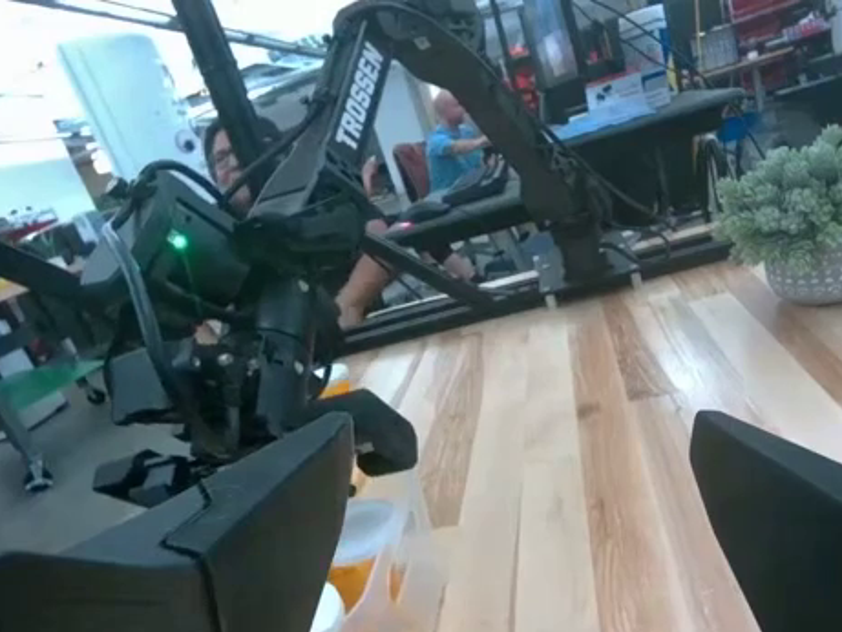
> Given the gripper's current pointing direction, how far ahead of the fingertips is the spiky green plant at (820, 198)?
About 36.4 cm.
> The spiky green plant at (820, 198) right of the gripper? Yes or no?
Yes.
